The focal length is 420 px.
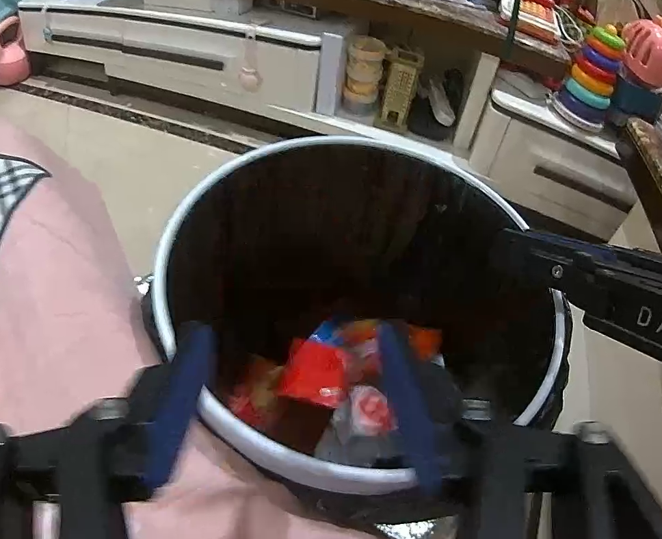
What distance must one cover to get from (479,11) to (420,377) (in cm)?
98.9

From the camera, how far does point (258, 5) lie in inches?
37.47

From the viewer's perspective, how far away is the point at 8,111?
1.04 m

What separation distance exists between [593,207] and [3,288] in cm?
109.5

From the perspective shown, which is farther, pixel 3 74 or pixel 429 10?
pixel 3 74

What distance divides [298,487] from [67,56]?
1.49 meters

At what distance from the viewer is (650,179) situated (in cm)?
48.3

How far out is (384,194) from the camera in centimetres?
27.4

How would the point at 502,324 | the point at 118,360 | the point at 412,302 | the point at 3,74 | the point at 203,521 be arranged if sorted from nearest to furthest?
the point at 203,521 < the point at 118,360 < the point at 502,324 < the point at 412,302 < the point at 3,74

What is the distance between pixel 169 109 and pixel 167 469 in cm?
124.8

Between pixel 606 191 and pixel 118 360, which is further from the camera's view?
pixel 606 191

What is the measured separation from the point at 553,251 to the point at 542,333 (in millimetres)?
57

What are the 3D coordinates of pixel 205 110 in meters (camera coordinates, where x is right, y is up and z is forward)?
(-0.356, 0.451, 1.110)

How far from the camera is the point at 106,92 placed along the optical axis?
115.1 cm

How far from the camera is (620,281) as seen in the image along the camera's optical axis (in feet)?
0.37

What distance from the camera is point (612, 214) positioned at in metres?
0.87

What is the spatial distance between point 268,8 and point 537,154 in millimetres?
769

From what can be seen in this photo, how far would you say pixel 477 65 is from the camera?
83.9 centimetres

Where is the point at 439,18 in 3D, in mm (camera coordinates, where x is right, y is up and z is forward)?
(239, 511, 749)

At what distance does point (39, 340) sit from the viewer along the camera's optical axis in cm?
16.4

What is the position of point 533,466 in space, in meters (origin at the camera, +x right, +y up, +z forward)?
(0.040, -0.039, 0.070)

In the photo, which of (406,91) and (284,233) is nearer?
(284,233)

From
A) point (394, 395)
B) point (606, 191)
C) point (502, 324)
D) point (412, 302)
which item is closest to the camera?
point (394, 395)
